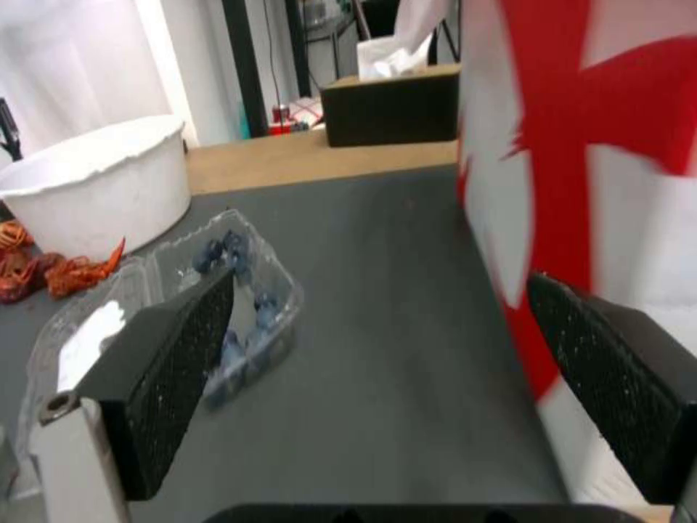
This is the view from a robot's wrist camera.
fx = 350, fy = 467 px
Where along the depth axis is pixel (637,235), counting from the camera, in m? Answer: About 0.106 metres
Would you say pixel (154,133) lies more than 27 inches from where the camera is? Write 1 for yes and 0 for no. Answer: 0
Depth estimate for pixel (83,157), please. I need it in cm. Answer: About 53.2 centimetres
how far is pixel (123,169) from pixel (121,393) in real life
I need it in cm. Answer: About 40.7 centimetres
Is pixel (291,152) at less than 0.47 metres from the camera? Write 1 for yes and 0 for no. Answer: 0
